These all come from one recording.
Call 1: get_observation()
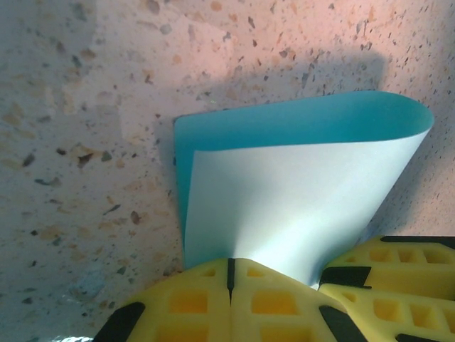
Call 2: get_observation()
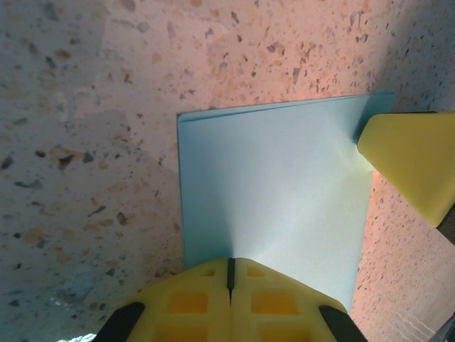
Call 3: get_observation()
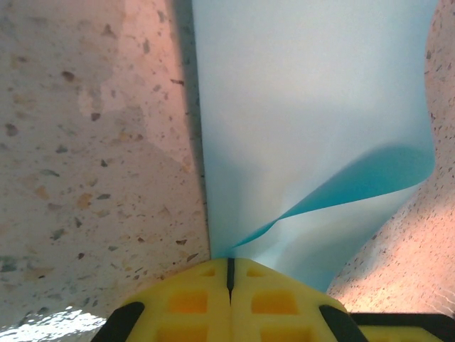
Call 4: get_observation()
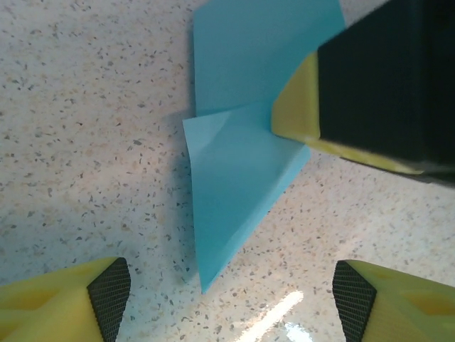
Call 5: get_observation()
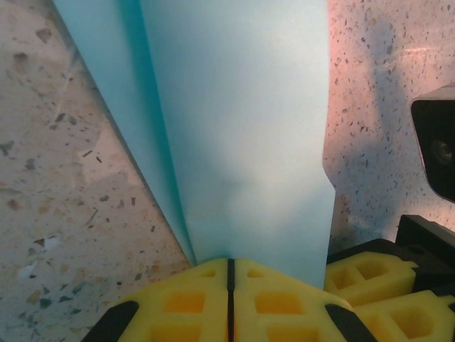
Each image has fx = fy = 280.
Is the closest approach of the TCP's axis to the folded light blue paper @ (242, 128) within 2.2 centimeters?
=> no
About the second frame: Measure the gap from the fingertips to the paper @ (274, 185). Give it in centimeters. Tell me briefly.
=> Close to 3.3 centimeters.
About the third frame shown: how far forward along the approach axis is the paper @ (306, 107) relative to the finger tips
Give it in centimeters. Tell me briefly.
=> Roughly 1.9 centimeters ahead of the tips.
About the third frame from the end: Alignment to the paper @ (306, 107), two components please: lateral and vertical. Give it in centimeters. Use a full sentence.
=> The move is 2.3 centimeters to the right and 5.1 centimeters up.
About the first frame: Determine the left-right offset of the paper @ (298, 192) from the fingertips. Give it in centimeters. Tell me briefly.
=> For the paper @ (298, 192): 2.2 centimeters to the right.
